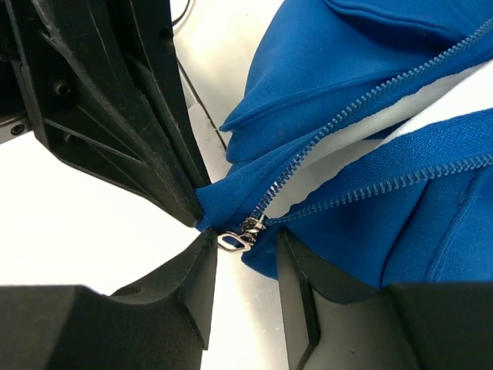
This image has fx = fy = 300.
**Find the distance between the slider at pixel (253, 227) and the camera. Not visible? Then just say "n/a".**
14.1 centimeters from the camera.

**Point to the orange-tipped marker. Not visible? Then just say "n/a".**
n/a

